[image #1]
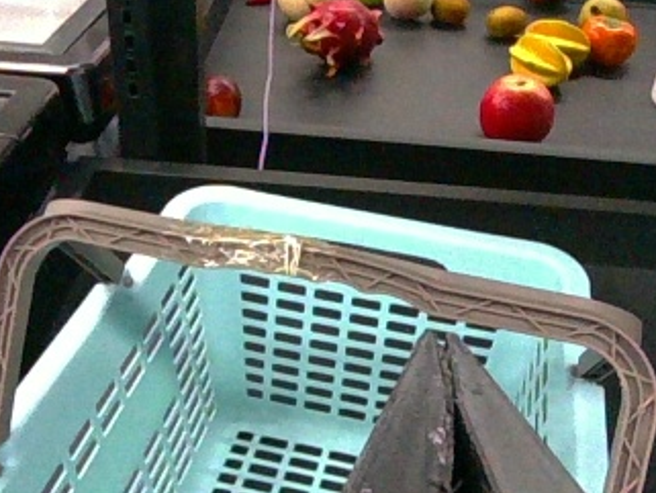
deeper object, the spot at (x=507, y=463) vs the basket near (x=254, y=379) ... The basket near (x=254, y=379)
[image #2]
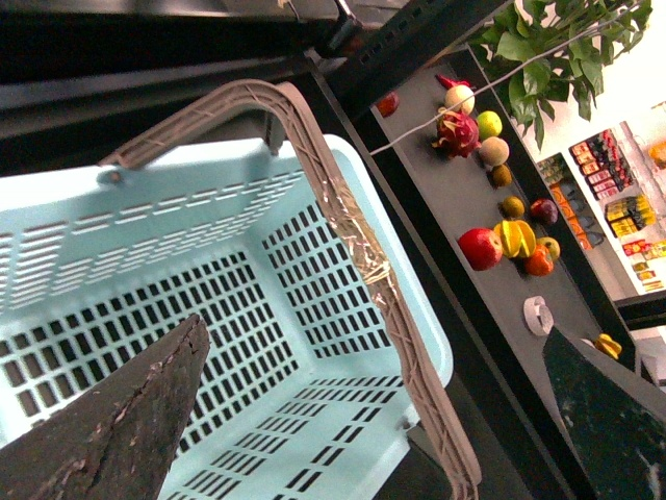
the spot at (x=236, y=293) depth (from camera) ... 0.52 metres
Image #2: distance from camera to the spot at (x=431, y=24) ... 0.59 metres
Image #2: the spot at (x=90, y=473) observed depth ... 0.06 metres
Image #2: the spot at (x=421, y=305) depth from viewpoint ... 0.45 metres
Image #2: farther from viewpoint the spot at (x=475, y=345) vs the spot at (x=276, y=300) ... The spot at (x=475, y=345)
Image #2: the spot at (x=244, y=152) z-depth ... 0.33 metres
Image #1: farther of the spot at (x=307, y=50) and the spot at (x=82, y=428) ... The spot at (x=307, y=50)
